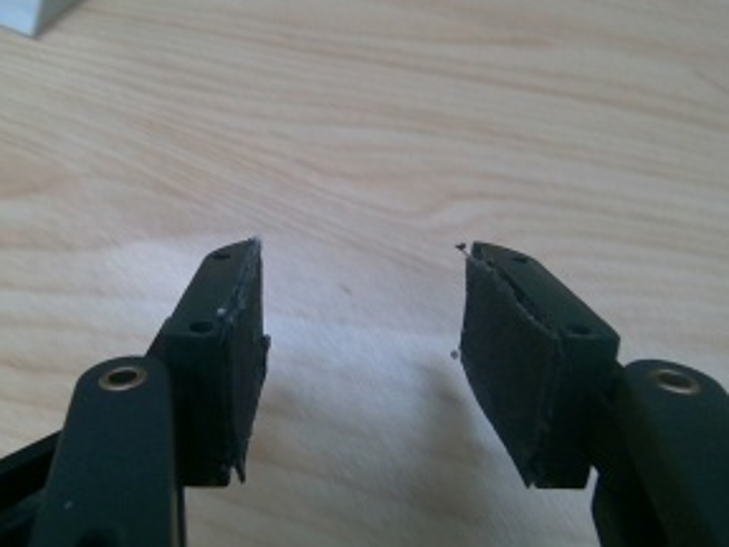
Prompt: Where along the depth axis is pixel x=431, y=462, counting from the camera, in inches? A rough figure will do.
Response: about 4 inches

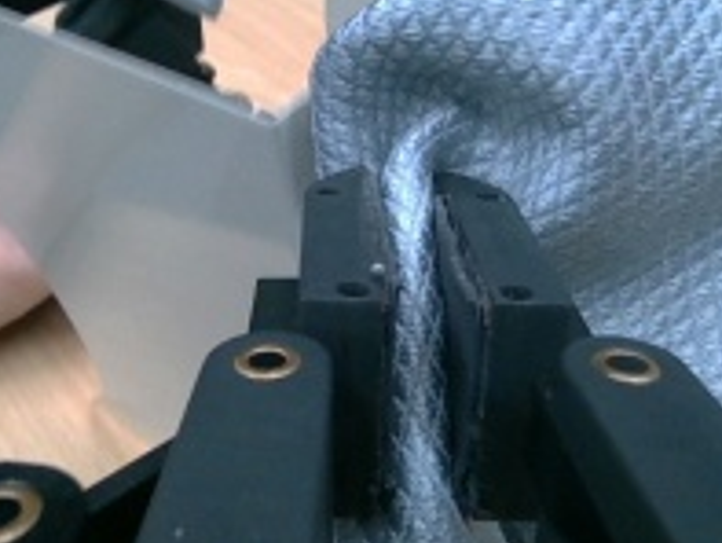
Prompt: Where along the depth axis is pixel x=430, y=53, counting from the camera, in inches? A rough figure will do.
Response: about 4 inches

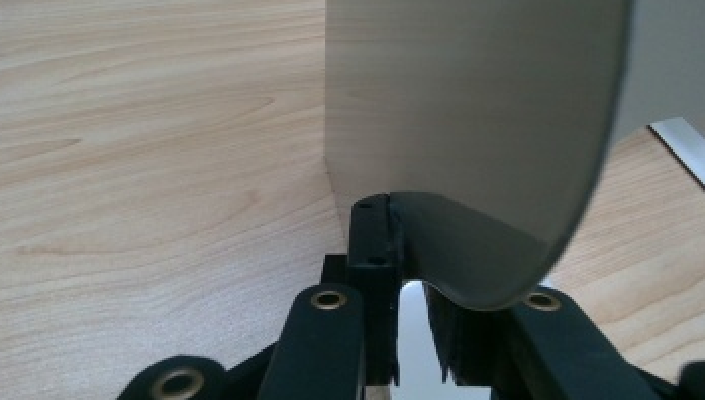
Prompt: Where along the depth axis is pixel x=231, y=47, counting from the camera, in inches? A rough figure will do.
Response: about 11 inches

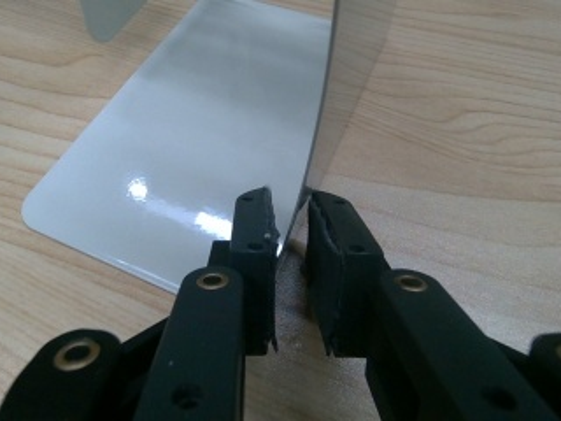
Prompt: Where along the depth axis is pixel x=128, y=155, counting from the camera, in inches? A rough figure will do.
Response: about 5 inches

